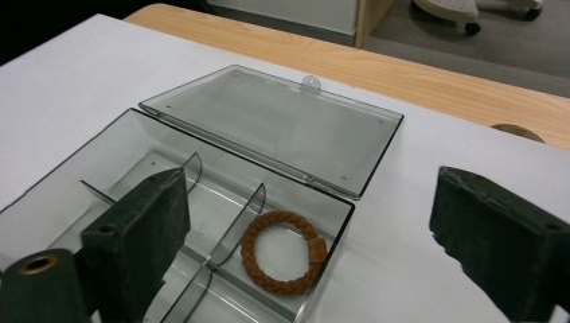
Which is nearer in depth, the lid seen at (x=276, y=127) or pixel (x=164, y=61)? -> The lid seen at (x=276, y=127)
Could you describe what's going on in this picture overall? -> An open, see-through plastic case with dividers sits on a white surface, and a brown braided ring lies in one of its compartments. Dark gripper fingers reach in from the left and right edges. Behind the table's wood-toned edge, a grey floor and some chair casters can be seen.
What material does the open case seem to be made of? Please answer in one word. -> Plastic
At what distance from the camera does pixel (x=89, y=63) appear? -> Roughly 345 millimeters
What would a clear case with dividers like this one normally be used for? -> Storing and sorting small items
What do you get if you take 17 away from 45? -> 28
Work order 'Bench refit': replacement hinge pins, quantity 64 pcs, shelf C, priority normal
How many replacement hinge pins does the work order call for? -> 64 pcs
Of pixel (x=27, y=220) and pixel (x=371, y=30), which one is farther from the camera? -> Pixel (x=371, y=30)
